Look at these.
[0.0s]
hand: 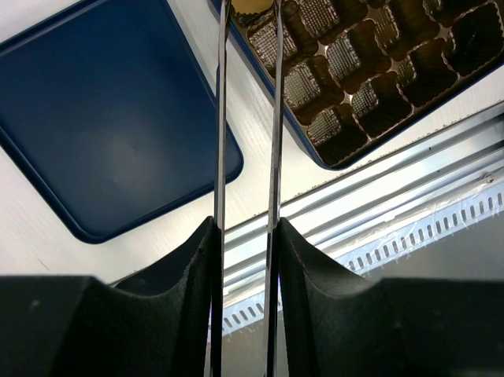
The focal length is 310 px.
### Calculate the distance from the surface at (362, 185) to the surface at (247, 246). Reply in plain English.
The surface at (362, 185) and the surface at (247, 246) are 141 millimeters apart.

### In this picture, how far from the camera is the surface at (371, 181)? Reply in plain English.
In camera coordinates, the surface at (371, 181) has a depth of 331 millimeters.

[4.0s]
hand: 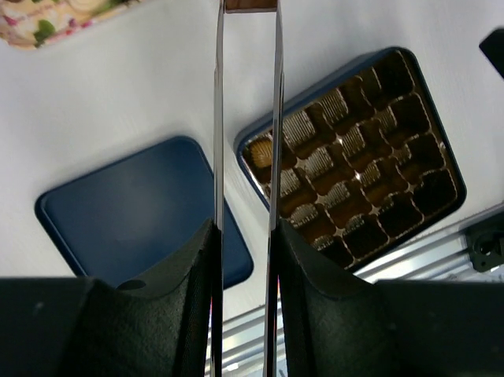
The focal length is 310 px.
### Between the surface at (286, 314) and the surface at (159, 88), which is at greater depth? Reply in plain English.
Given the surface at (286, 314) and the surface at (159, 88), the farther one from the lens is the surface at (159, 88).

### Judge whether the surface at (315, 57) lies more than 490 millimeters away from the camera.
No.

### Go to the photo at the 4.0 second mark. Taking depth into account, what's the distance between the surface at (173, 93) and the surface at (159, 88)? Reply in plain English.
The distance from the surface at (173, 93) to the surface at (159, 88) is 14 millimeters.

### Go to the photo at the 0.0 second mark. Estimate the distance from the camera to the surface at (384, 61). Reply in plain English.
The distance from the camera to the surface at (384, 61) is 242 millimeters.

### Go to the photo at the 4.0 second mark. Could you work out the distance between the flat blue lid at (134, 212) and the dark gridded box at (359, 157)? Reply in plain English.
The distance separating the flat blue lid at (134, 212) and the dark gridded box at (359, 157) is roughly 248 millimeters.

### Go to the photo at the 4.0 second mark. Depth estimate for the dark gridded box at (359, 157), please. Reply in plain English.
Measured from the camera, the dark gridded box at (359, 157) is 323 millimeters away.

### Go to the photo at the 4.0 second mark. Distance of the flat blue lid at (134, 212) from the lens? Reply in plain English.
The distance from the camera to the flat blue lid at (134, 212) comes out to 335 millimeters.

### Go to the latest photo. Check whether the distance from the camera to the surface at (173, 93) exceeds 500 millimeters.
No.

